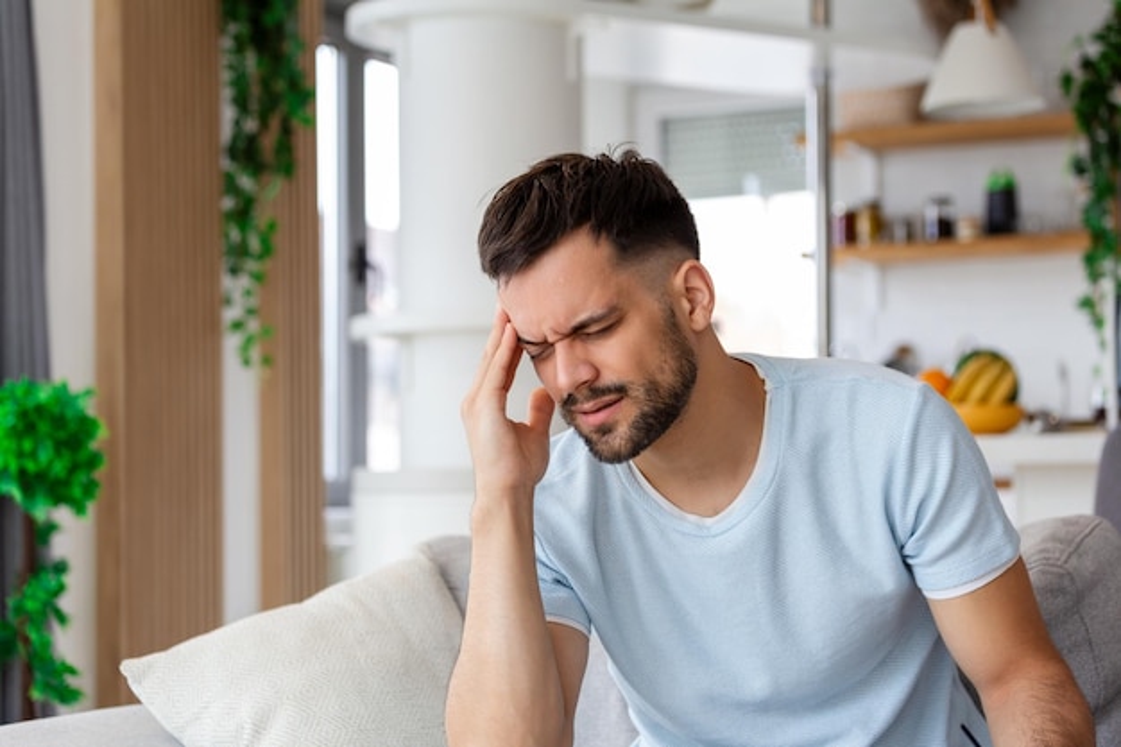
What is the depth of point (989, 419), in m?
4.242
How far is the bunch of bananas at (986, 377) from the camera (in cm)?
427.3
